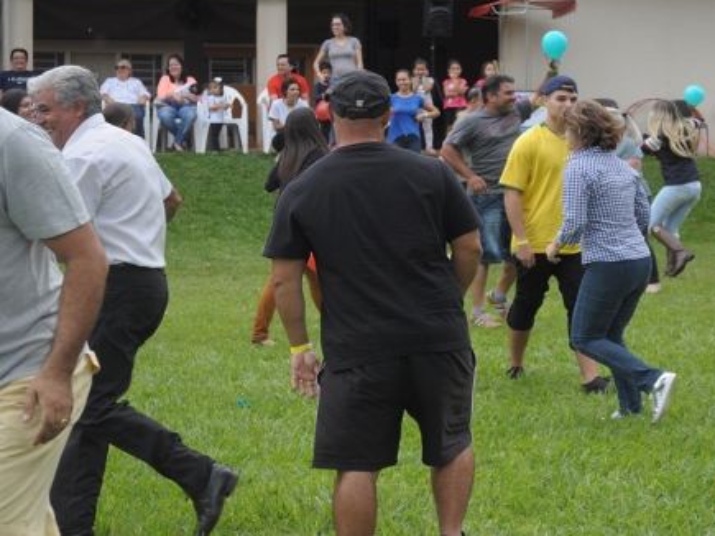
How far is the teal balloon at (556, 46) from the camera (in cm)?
1430.5
